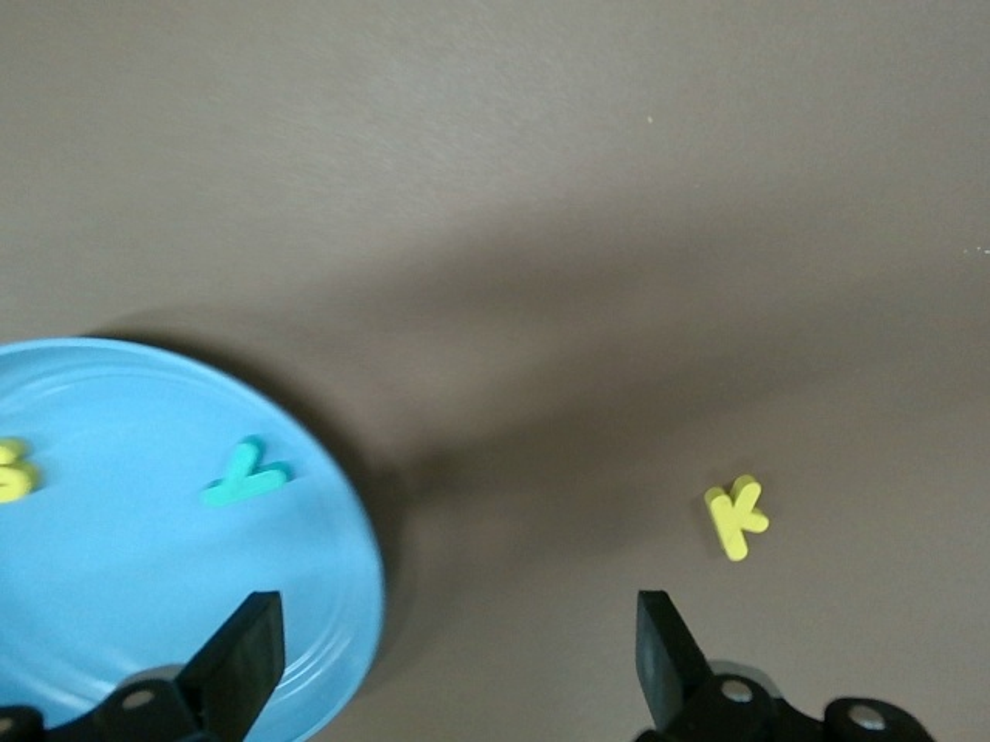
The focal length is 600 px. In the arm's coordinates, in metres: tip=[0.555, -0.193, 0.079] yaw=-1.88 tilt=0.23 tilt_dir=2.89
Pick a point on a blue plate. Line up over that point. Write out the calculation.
Blue plate: pixel (121, 565)
Spot straight below the gripper: (471, 461)
Gap right in the picture ≈ -0.149 m
Gap up in the picture ≈ -0.040 m
Picture right, in the arm's axes = (cos(yaw), sin(yaw)) = (cos(-1.88), sin(-1.88)) = (-0.304, -0.953)
Picture up, in the arm's axes = (-sin(yaw), cos(yaw)) = (0.953, -0.304)
Move = gap right × picture right + gap up × picture up = -0.149 × (-0.304, -0.953) + (-0.040) × (0.953, -0.304) = (0.007, 0.154) m
Target = tip + move = (0.555, -0.193) + (0.007, 0.154) = (0.562, -0.039) m
Length of the move = √(0.007² + 0.154²) = 0.154 m
Lined up already (within 0.02 m)? 0.154 ≥ 0.02, so no
